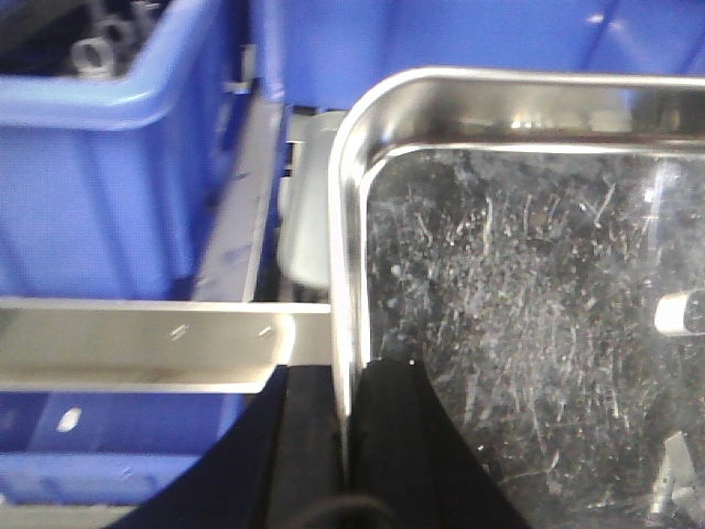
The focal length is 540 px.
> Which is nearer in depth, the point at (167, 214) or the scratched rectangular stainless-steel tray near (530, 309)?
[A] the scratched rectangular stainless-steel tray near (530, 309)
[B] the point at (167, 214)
[A]
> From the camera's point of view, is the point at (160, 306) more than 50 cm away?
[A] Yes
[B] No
[B]
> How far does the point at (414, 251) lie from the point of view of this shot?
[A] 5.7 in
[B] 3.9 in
[A]
